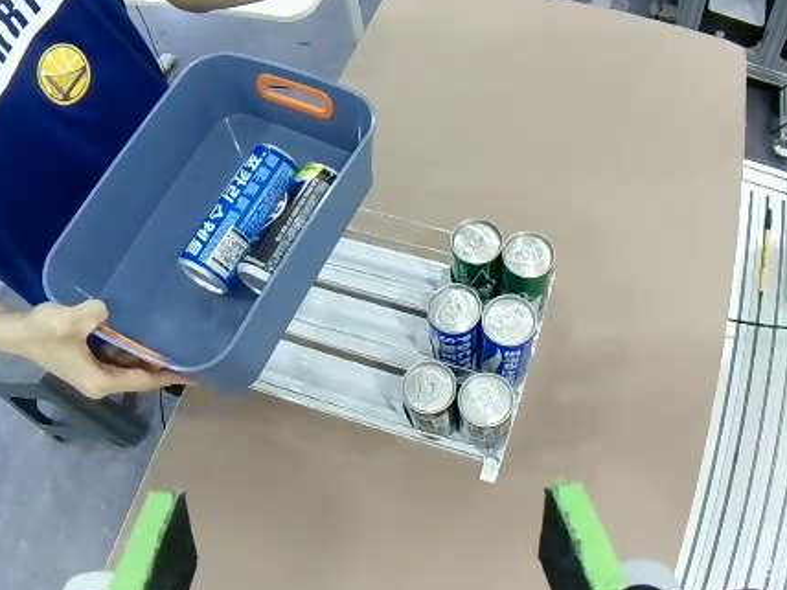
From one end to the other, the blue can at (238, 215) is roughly 13.5 cm.
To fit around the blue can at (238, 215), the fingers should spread 4.6 cm.
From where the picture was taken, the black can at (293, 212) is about 56.5 cm away.
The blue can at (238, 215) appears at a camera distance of 54.9 cm.
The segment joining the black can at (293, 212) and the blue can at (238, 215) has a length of 4.8 cm.
